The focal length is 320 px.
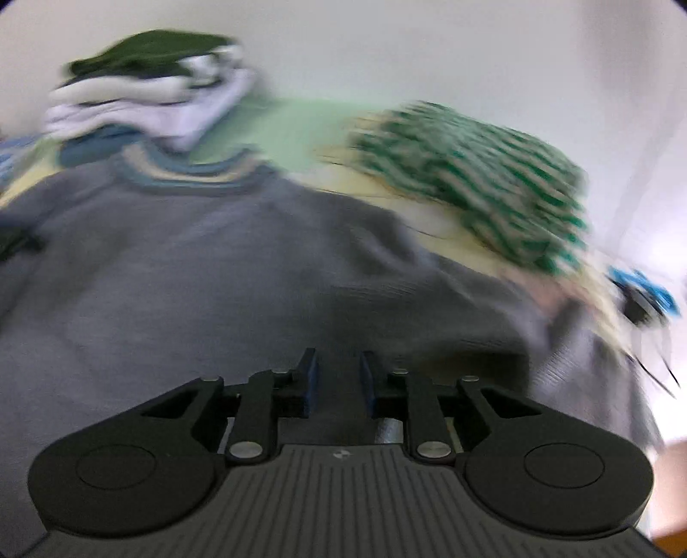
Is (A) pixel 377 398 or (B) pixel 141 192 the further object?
(B) pixel 141 192

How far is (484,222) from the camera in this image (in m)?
0.27

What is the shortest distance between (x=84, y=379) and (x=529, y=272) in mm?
341

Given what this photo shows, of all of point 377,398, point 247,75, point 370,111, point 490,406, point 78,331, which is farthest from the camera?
point 370,111

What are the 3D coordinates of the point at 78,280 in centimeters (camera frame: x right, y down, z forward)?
(-19.6, 0.0, 17.7)

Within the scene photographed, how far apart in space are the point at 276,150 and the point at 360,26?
9.61 inches

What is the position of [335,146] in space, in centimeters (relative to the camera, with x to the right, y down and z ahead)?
(-1.0, -16.0, 35.7)

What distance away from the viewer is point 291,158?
1.079 feet

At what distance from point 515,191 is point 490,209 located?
0.04m

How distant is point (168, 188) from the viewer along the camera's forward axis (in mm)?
249

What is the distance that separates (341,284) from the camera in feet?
0.64

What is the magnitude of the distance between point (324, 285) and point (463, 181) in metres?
0.19

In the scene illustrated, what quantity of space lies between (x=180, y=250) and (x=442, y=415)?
200mm

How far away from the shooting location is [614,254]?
55.0 centimetres

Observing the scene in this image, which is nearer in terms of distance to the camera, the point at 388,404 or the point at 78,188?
the point at 388,404

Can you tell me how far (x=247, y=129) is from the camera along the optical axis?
1.217 ft

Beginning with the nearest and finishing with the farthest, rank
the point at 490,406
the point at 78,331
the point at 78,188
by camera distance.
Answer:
the point at 490,406 → the point at 78,331 → the point at 78,188

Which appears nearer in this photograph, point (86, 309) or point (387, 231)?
point (86, 309)

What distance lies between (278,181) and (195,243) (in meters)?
0.10

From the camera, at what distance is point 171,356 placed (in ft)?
0.51

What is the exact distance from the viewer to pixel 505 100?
15.99 inches

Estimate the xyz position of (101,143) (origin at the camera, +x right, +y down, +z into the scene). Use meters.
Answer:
(-0.280, -0.160, 0.266)

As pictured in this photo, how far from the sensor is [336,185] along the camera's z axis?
11.86 inches
